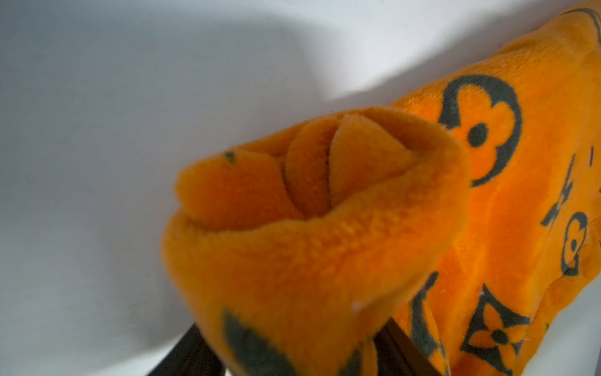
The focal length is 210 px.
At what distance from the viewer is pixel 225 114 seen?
0.09 m

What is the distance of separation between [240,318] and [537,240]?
0.19m

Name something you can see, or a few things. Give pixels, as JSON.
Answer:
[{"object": "loose roll", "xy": [309, 201]}]

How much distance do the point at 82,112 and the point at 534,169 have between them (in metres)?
0.22

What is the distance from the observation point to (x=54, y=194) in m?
0.07

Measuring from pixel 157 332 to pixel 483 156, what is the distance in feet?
0.59

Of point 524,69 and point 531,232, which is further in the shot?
point 531,232

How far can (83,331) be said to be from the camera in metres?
0.08

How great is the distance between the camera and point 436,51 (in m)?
0.12

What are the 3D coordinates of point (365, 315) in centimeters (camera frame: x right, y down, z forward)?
(2.0, 3.7, 6.3)

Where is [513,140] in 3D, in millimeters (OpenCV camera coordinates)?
(121, -23, 118)

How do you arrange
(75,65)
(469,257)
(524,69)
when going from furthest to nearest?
(469,257), (524,69), (75,65)

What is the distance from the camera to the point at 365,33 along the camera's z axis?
0.337 ft

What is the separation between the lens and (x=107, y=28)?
69 mm

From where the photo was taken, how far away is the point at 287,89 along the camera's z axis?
93 mm

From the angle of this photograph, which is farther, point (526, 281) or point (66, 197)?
point (526, 281)

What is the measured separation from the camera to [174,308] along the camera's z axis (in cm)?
9.1

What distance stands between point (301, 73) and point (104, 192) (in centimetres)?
8.8
